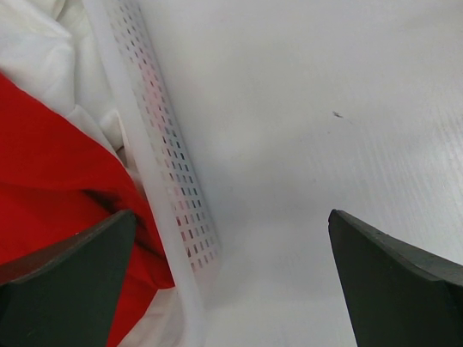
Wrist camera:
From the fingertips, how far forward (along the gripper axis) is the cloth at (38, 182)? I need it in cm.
2.4 centimetres.

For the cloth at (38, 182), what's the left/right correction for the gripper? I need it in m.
Left by 0.097 metres.

